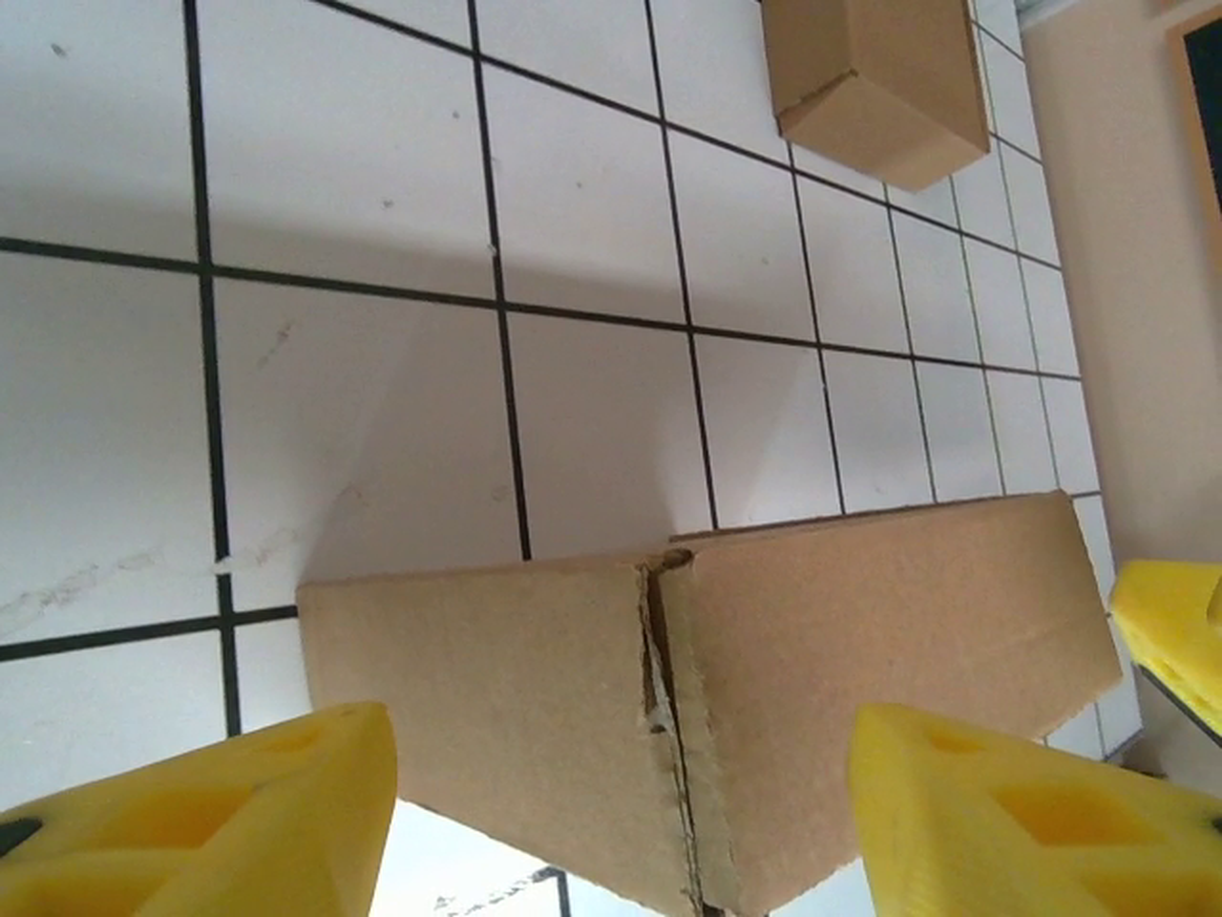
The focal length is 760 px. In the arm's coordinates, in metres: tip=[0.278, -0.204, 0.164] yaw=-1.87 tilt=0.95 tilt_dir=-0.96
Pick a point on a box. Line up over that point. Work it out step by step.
Box: pixel (875, 77)
Spot straight below the gripper: (254, 683)
Error right in the picture ~ 0.251 m
Error up in the picture ~ 0.294 m
Picture right, in the arm's axes = (cos(yaw), sin(yaw)) = (cos(-1.87), sin(-1.87)) = (-0.295, -0.956)
Picture up, in the arm's axes = (-sin(yaw), cos(yaw)) = (0.956, -0.295)
Move = error right * picture right + error up * picture up = 0.251 * (-0.295, -0.956) + 0.294 * (0.956, -0.295) = (0.207, -0.327) m
New position = tip + move = (0.278, -0.204) + (0.207, -0.327) = (0.485, -0.531) m
Distance to move = sqrt(0.207**2 + (-0.327)**2) = 0.387 m
Lined up before the move (within 0.02 m)? 0.387 >= 0.02, so no
